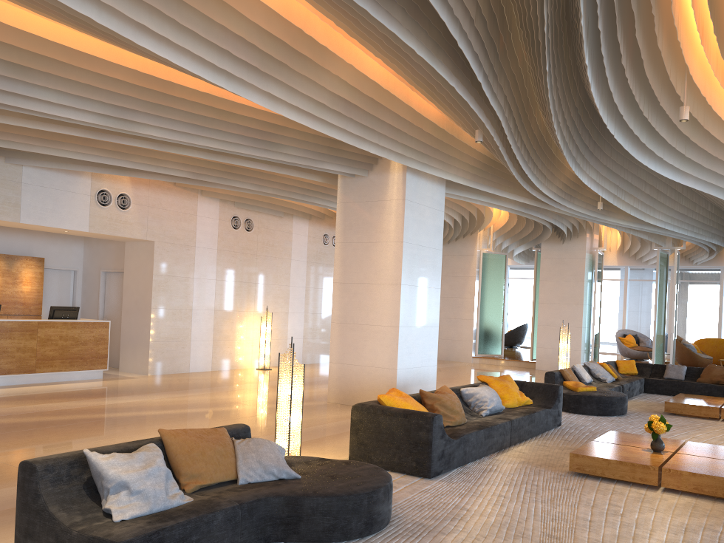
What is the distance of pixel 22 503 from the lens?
141 inches

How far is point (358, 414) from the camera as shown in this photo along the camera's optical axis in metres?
6.13

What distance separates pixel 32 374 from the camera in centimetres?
1089

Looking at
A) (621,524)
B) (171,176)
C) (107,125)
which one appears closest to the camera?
(621,524)

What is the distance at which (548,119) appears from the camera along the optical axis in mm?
7221

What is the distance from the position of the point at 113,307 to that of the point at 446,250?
33.5ft

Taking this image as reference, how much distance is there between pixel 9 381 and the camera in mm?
10575

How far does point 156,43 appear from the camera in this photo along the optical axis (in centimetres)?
551

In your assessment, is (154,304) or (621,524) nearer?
(621,524)

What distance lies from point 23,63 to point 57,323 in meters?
5.64

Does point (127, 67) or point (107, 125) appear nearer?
point (127, 67)

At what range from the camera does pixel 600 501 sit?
5.22 meters

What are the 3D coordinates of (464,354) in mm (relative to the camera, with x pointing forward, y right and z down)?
(19662, 3100, 2506)

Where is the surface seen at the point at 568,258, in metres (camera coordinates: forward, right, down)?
(17.82, 5.66, -0.34)

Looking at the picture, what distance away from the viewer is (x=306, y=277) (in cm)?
1663

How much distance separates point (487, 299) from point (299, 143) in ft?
38.8

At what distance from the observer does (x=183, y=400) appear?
9722 millimetres

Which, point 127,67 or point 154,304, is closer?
point 127,67

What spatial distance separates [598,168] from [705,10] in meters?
3.73

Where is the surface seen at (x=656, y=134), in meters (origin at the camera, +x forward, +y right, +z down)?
(8.08, 3.64, -1.69)

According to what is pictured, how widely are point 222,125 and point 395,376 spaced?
4.21 meters

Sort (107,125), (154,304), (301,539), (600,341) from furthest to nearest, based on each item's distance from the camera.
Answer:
(600,341)
(154,304)
(107,125)
(301,539)

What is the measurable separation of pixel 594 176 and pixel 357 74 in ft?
14.6
